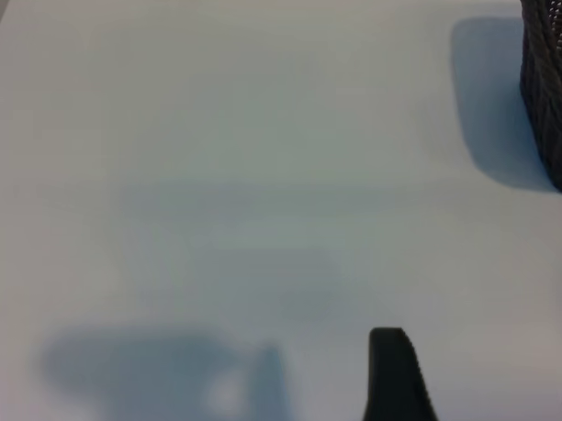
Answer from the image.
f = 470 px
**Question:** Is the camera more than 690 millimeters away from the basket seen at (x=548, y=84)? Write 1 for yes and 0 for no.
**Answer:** 0

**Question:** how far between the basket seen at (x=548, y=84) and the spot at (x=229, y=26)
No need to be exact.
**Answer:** 242 millimeters

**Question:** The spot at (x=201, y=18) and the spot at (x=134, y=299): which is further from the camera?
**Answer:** the spot at (x=201, y=18)

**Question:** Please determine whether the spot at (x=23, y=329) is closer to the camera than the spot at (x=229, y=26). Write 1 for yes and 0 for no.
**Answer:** 1

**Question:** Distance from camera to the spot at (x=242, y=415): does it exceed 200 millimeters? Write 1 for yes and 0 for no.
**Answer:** 1

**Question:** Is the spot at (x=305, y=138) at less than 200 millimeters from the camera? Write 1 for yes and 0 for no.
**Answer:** 0

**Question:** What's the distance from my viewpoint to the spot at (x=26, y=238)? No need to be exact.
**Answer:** 287 millimeters

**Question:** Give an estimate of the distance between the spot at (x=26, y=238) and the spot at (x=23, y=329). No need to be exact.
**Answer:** 57 millimeters

